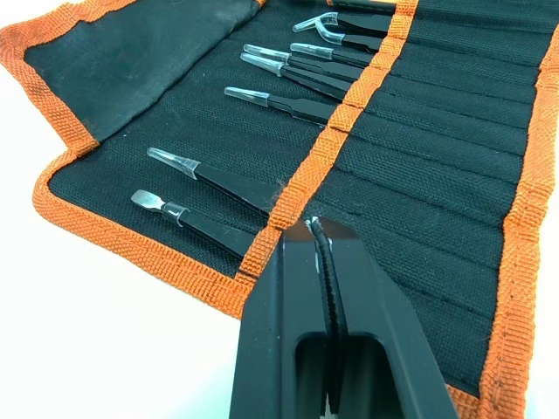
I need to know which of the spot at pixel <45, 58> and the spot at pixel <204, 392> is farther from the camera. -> spot at pixel <45, 58>
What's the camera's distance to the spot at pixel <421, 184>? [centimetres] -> 11.6
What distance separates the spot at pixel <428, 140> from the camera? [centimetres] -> 12.8
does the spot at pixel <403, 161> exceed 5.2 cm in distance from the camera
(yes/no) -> yes
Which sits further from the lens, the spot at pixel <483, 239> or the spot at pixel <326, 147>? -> spot at pixel <326, 147>
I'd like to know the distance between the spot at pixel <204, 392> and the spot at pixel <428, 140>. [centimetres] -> 11.3
